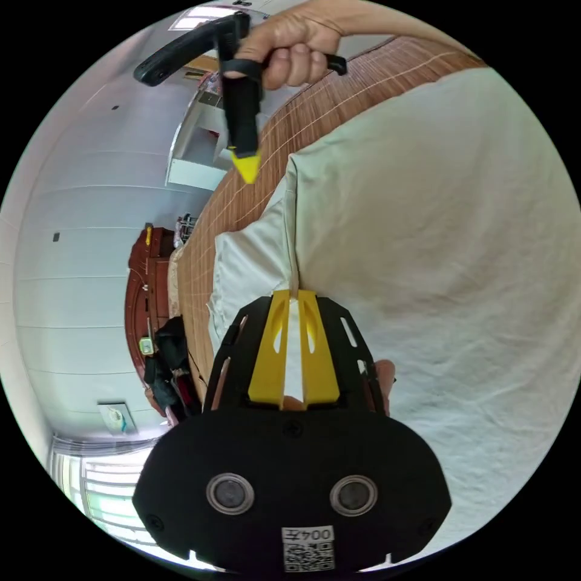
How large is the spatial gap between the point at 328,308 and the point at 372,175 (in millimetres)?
120

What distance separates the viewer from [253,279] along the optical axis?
0.259 metres

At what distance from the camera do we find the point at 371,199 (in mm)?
120

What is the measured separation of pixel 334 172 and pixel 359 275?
0.350 feet

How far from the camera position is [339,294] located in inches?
5.99

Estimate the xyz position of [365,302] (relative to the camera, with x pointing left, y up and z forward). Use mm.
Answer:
(-60, -5, 135)

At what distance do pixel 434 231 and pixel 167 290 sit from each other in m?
2.152

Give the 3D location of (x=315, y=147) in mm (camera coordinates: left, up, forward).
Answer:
(-24, 166, 148)

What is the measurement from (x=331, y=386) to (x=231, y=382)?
42mm

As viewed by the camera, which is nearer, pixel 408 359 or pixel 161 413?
pixel 408 359

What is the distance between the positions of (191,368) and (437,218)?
1.613 meters

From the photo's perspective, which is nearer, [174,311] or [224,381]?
[224,381]

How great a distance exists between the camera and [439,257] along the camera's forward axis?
0.088 m

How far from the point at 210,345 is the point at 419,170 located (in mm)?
702

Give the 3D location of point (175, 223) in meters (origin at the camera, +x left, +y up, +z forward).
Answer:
(1.505, 0.927, 1.744)

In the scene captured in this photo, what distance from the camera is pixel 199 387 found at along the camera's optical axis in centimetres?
101.7

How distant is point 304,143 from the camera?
0.176 meters

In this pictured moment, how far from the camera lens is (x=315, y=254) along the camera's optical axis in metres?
0.170

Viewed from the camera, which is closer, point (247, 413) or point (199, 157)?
point (247, 413)

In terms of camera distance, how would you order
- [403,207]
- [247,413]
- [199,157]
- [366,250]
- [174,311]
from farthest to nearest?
[174,311] > [199,157] > [366,250] > [403,207] > [247,413]

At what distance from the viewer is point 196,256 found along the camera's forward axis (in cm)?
69.5

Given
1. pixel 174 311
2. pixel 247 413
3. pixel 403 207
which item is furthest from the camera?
pixel 174 311

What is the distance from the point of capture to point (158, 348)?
53.26 inches
